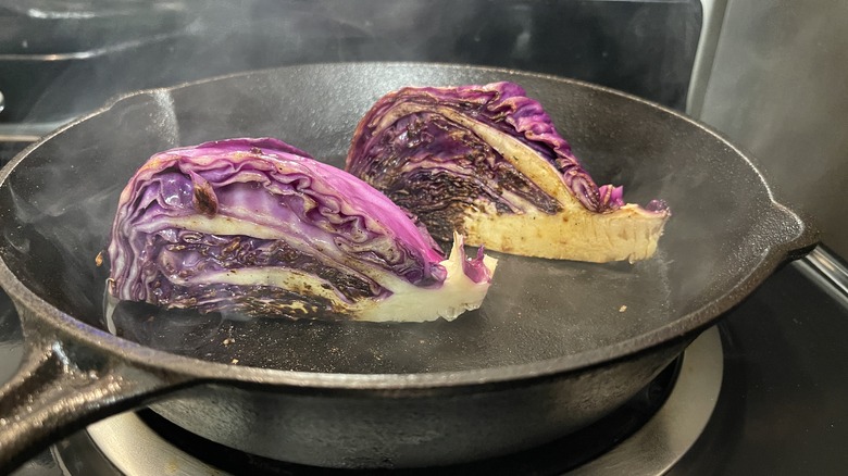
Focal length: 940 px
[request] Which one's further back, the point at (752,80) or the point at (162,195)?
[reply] The point at (752,80)
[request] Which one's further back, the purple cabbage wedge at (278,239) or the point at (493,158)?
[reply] The point at (493,158)
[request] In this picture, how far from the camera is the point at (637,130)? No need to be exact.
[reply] 17 in
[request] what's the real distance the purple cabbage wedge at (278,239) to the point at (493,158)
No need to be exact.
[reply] 4 in
